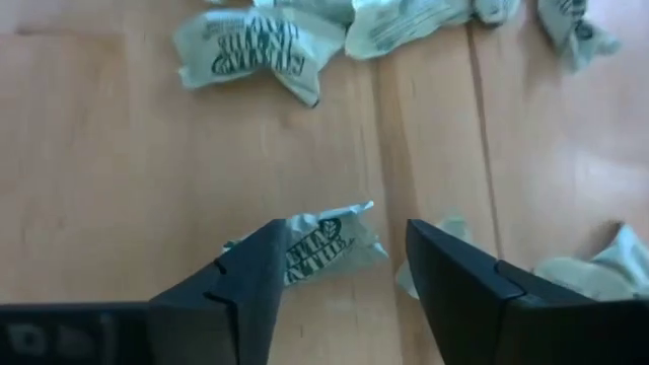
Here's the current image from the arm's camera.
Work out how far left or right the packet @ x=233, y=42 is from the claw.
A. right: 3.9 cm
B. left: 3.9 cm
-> B
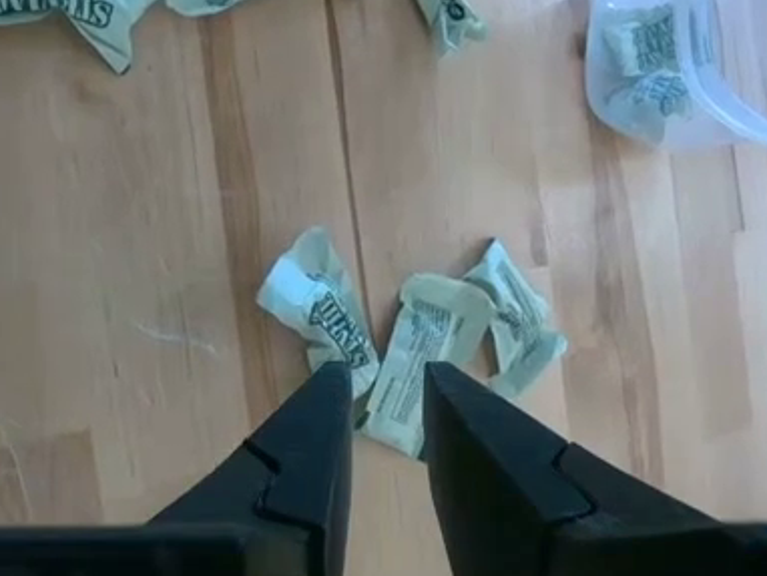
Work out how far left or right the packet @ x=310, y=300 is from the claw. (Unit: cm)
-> left: 1.9 cm
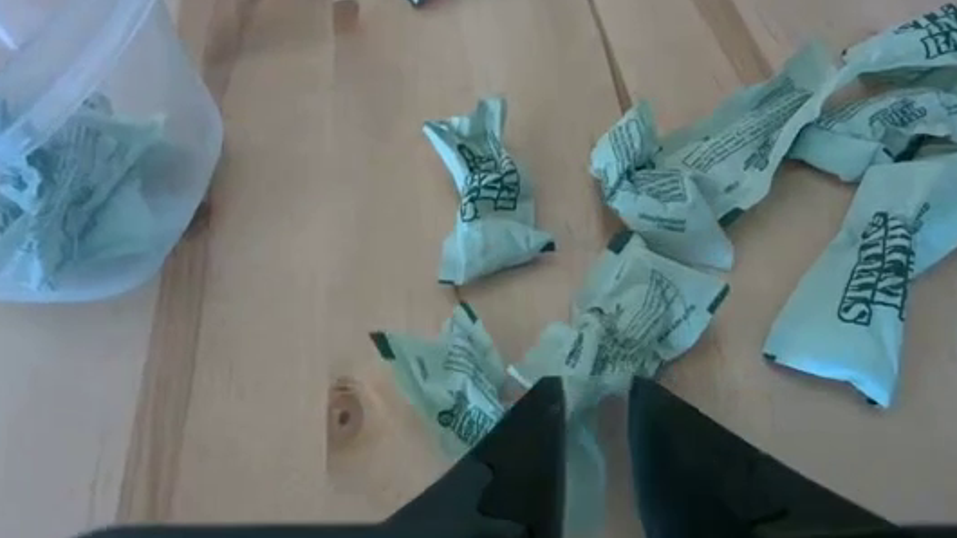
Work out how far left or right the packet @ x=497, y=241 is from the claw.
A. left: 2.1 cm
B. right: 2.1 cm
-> A
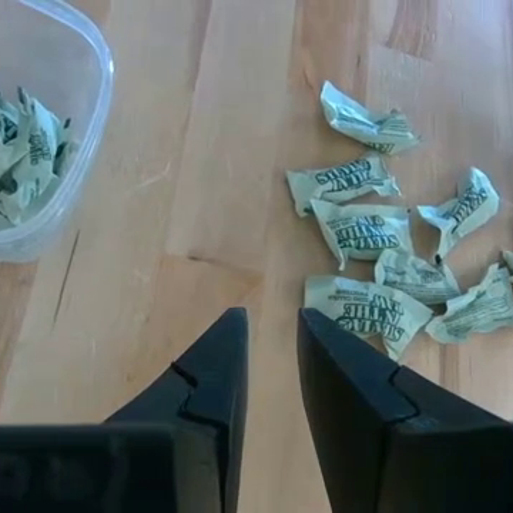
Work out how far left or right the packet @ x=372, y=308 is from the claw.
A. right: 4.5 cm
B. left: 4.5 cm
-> A
